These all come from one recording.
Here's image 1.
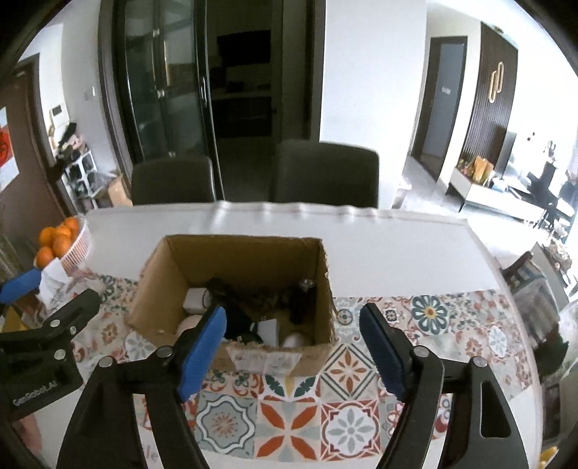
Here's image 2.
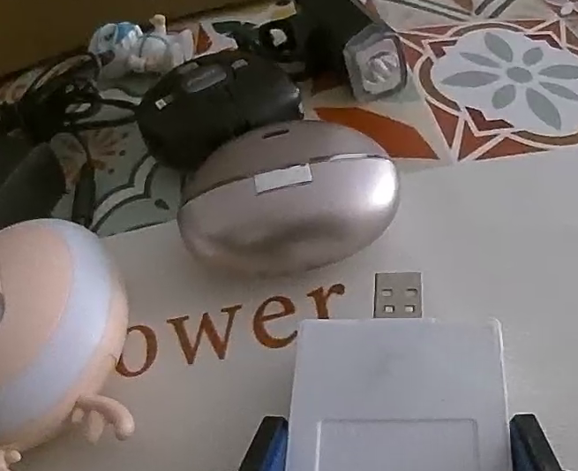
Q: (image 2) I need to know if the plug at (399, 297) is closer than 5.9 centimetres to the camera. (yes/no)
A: no
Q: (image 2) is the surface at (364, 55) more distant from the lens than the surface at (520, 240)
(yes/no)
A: yes
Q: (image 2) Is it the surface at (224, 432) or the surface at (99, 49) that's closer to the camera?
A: the surface at (224, 432)
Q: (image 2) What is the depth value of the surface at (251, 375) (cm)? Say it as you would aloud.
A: fourteen centimetres
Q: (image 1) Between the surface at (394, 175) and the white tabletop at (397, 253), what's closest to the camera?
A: the white tabletop at (397, 253)
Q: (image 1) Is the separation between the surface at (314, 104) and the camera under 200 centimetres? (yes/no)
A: yes
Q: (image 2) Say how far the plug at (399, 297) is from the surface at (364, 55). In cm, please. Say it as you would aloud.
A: ten centimetres
